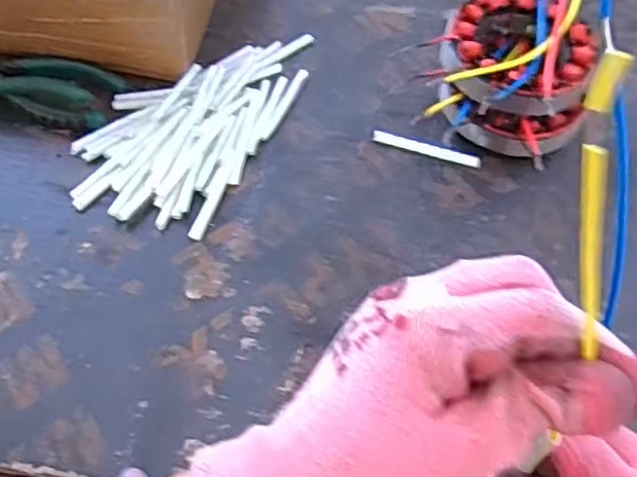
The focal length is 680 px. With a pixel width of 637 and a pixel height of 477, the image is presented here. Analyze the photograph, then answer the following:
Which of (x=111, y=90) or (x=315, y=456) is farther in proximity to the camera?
(x=111, y=90)

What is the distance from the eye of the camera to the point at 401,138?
0.455m

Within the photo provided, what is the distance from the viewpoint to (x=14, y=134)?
436 millimetres

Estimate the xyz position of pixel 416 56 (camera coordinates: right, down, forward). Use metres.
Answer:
(0.069, -0.131, 0.486)

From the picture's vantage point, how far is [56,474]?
34.9 centimetres

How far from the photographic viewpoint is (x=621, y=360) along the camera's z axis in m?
0.231

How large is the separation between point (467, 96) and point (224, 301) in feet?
0.641

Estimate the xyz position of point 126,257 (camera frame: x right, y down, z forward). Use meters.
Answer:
(-0.116, 0.012, 0.402)

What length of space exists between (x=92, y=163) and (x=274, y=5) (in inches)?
7.52

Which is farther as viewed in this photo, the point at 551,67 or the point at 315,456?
the point at 551,67

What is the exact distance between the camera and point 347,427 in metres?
0.229

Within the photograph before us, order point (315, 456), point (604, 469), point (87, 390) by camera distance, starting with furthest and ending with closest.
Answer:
point (87, 390) > point (604, 469) > point (315, 456)

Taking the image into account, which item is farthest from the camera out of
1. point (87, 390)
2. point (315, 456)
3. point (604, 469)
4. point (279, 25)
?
point (279, 25)

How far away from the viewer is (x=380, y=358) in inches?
9.04

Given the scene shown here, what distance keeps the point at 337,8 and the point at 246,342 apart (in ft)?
0.882

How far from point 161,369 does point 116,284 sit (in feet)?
0.188

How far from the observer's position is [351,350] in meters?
0.238

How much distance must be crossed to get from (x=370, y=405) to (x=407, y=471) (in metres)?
0.022

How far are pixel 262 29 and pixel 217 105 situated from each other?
89mm

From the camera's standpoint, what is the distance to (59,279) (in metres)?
0.395

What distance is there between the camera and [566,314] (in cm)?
22.4

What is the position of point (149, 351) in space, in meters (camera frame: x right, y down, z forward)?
(-0.094, 0.061, 0.377)

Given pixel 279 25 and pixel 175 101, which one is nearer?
pixel 175 101
